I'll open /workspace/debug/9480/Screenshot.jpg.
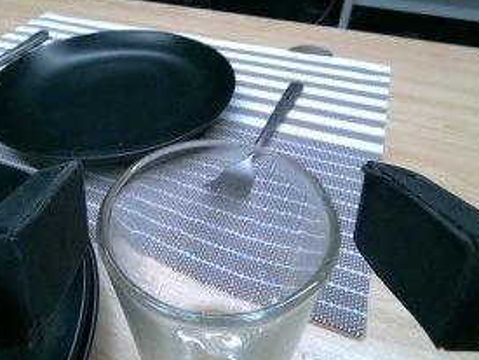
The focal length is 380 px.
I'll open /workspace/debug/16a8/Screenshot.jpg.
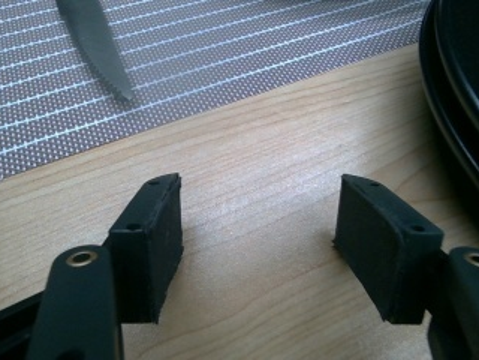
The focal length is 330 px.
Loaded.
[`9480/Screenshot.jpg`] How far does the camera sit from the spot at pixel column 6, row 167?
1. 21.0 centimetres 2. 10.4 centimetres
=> 1. 21.0 centimetres
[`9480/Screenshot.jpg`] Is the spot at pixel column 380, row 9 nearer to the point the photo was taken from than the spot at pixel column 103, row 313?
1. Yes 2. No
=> 2. No
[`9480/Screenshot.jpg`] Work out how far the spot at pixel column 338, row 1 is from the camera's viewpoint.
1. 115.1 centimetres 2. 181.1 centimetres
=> 2. 181.1 centimetres
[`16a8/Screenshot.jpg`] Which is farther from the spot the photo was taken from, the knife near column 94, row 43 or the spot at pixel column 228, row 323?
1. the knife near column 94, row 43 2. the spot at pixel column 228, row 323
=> 1. the knife near column 94, row 43
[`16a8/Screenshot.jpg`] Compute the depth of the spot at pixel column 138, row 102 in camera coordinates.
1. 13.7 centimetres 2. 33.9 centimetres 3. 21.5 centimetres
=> 1. 13.7 centimetres
